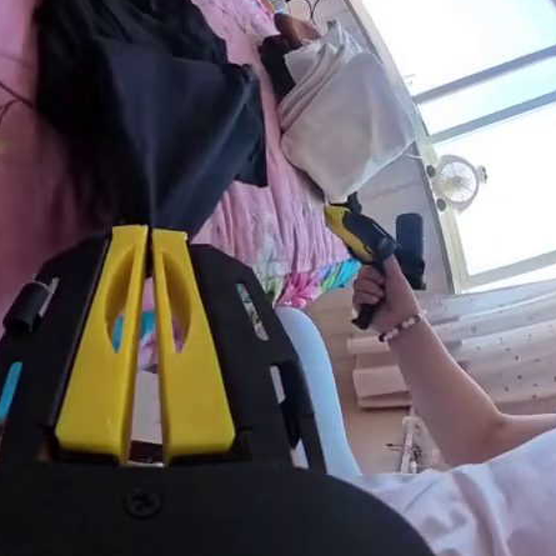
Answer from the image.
distance camera to the spot at pixel (x=76, y=51) = 25 cm
camera-to-spot at pixel (x=319, y=89) distance = 87 cm
depth of the spot at pixel (x=322, y=178) = 98 cm
the spot at pixel (x=454, y=254) depth = 228 cm
3D distance between the spot at pixel (x=319, y=89) and the spot at pixel (x=148, y=477) = 99 cm
the spot at pixel (x=148, y=477) distance to camera = 5 cm
distance between the spot at pixel (x=454, y=254) and the spot at pixel (x=322, y=178) = 168 cm
the spot at pixel (x=4, y=25) observed depth = 20 cm
